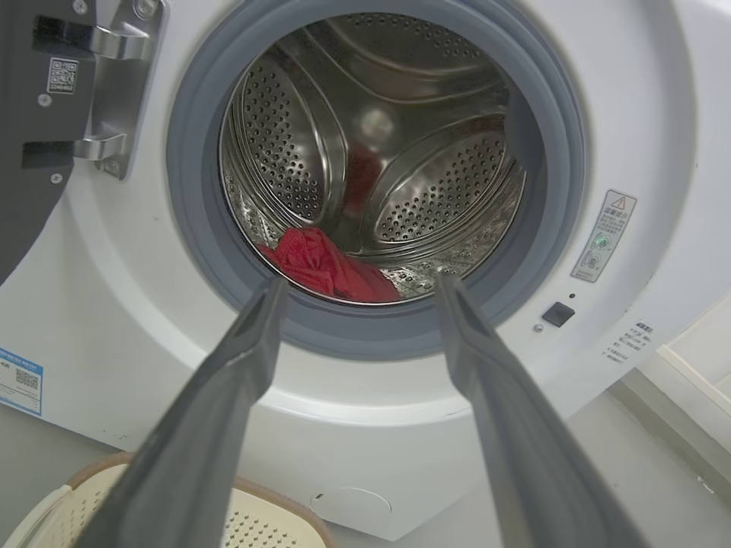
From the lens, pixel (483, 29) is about 24.1 centimetres away.
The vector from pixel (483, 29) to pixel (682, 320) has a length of 30.5 centimetres.
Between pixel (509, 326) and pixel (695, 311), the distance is 16.0 centimetres.
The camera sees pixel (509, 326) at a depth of 37.3 centimetres.
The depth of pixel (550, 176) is 29.0 centimetres.
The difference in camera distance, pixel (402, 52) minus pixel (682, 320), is 22.9 centimetres.
